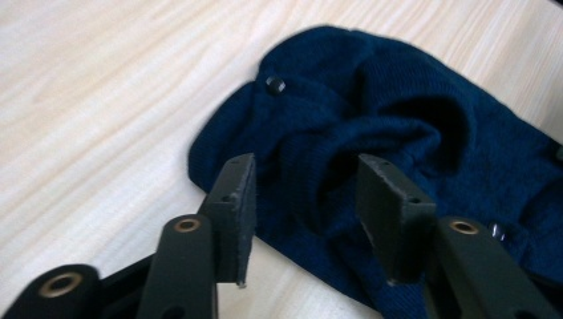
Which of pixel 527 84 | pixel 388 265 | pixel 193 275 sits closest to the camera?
pixel 193 275

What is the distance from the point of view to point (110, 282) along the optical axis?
62 millimetres

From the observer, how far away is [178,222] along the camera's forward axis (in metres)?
0.070

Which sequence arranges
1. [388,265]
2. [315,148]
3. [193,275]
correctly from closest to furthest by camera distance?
[193,275] < [388,265] < [315,148]

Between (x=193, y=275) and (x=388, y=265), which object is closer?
(x=193, y=275)

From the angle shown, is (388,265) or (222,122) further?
(222,122)

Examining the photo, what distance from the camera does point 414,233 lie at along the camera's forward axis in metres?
0.073

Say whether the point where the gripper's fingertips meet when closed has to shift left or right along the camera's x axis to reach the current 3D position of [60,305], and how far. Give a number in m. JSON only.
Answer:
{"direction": "left", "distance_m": 0.048}

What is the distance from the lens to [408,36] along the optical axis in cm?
25.9

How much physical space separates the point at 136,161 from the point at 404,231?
16.4 cm

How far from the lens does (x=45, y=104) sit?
0.186m

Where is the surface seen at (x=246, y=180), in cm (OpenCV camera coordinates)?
(-1.1, 0.6, 8.9)

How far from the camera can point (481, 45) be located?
0.883 feet

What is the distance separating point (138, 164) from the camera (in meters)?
0.180

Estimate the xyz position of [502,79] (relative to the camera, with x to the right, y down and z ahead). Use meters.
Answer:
(0.200, -0.073, 0.258)

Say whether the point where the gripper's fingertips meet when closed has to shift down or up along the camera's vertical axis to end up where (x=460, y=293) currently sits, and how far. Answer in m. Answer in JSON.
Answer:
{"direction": "down", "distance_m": 0.018}

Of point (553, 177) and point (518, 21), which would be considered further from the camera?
point (518, 21)

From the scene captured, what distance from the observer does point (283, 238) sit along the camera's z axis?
0.172 meters

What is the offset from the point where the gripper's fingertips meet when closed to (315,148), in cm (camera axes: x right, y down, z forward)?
(0.7, -1.3, 2.5)

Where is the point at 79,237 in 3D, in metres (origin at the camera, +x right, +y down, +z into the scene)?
(-0.114, 0.044, 0.161)

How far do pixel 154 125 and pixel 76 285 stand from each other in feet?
0.499

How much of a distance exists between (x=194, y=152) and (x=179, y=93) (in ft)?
0.162

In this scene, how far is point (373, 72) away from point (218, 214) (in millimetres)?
140

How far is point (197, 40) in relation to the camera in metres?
0.220

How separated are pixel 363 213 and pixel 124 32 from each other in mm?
218

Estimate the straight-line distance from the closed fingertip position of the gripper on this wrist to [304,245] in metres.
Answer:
0.073

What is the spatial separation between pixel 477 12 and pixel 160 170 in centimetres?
32.9
